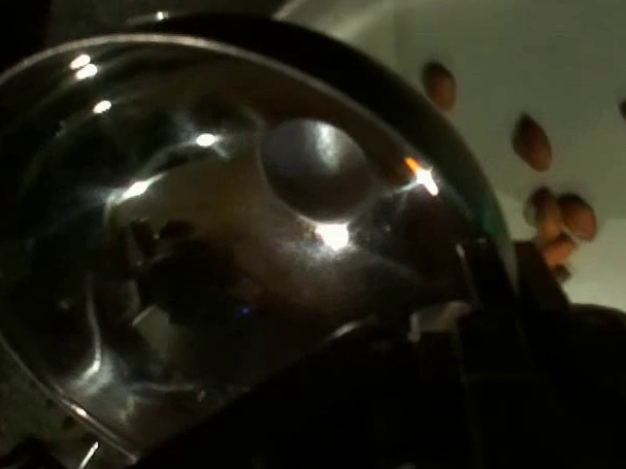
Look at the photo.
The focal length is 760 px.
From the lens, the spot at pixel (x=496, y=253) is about 0.143 meters away.
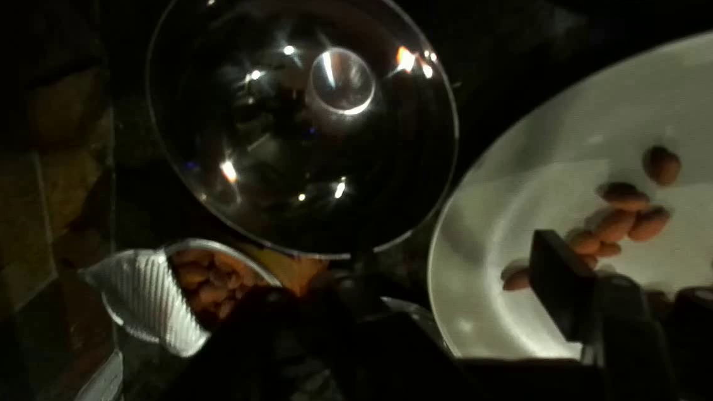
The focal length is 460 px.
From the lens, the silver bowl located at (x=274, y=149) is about 0.229 meters away.
